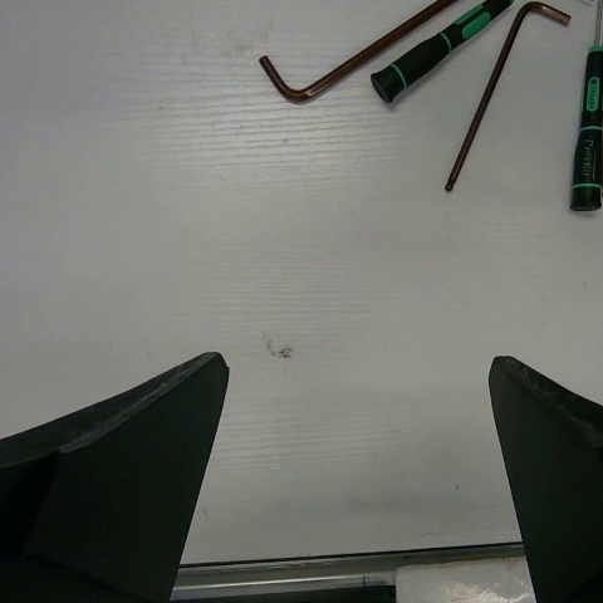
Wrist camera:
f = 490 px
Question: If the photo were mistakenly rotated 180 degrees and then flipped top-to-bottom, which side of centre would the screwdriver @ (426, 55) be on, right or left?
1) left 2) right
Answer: 1

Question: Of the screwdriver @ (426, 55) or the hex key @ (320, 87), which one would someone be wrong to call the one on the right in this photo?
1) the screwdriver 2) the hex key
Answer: 2

